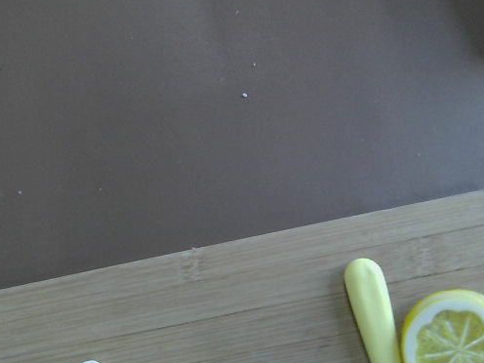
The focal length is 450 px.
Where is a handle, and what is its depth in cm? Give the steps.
Position in the image: (365, 283)
Edge pixels: (365, 349), (397, 341)
Size in pixels = sqrt((397 - 365)^2 + (349 - 341)^2) = 33 px
True size ≈ 1.7 cm
Distance from the camera = focal length * true size / size in pixels = 450 * 1.7 / 33 = 23.2 cm
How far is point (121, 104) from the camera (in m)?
0.315
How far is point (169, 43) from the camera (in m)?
0.321
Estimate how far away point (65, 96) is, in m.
0.319
